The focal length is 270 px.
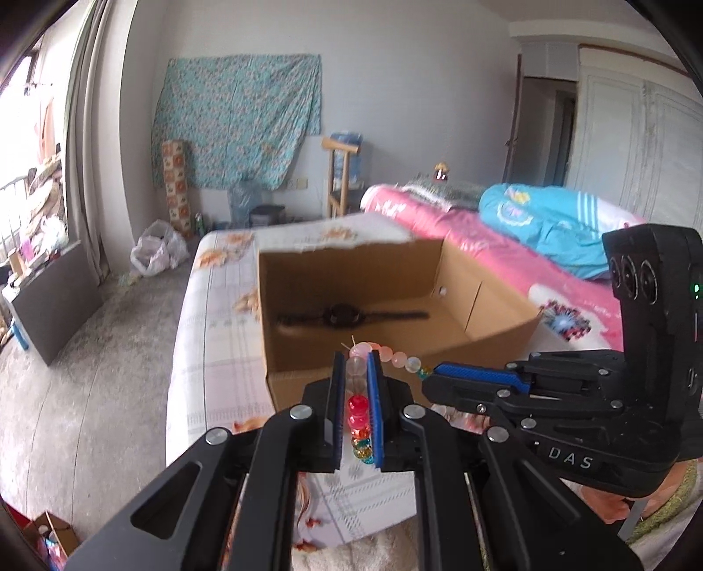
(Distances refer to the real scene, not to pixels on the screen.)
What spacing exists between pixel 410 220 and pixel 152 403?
1.004m

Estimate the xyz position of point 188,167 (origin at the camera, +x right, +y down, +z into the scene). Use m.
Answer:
(-1.173, -0.925, 1.528)

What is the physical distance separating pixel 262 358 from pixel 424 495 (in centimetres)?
29.4

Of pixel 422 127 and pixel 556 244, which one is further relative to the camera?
pixel 422 127

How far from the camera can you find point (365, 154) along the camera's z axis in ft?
6.689

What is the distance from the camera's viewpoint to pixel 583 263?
0.527 meters

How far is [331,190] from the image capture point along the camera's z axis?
141.0 centimetres

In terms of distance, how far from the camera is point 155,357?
79.3cm

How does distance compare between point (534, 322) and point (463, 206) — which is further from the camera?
point (463, 206)

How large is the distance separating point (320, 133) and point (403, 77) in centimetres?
90.6

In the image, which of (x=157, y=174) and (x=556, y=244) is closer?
(x=556, y=244)

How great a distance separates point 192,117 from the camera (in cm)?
135.3

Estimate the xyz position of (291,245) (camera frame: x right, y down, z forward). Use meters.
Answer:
(-0.138, -0.116, 0.599)

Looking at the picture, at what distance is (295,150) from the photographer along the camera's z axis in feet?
6.065

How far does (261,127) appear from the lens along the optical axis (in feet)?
5.400

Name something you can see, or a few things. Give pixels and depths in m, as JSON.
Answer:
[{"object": "dark wristwatch", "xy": [342, 317], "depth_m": 0.375}, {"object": "blue quilt", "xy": [553, 219], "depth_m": 0.612}, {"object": "open cardboard box", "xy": [482, 347], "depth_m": 0.224}, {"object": "floral sheet", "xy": [211, 351], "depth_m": 0.310}, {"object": "pink quilt", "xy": [474, 246], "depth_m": 0.600}]

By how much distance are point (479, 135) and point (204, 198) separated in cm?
252.1

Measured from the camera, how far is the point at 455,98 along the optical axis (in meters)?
1.869
